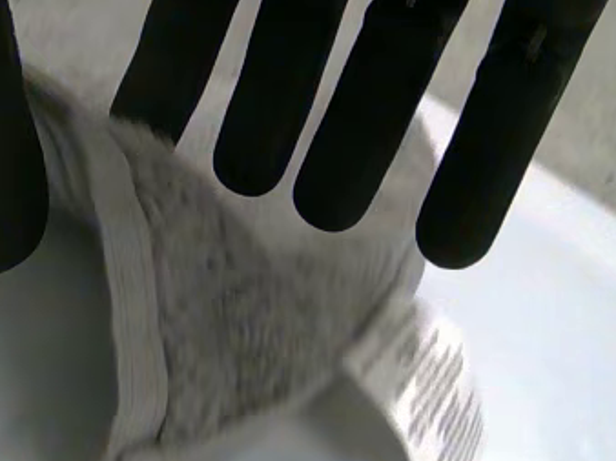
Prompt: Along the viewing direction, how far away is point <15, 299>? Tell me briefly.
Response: Point <15, 299> has a depth from the camera of 13.3 centimetres.

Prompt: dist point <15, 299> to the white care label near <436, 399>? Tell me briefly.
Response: Point <15, 299> and the white care label near <436, 399> sit about 10.3 centimetres from each other.

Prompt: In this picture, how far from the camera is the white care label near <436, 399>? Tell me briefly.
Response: The distance between the lens and the white care label near <436, 399> is 17.9 centimetres.

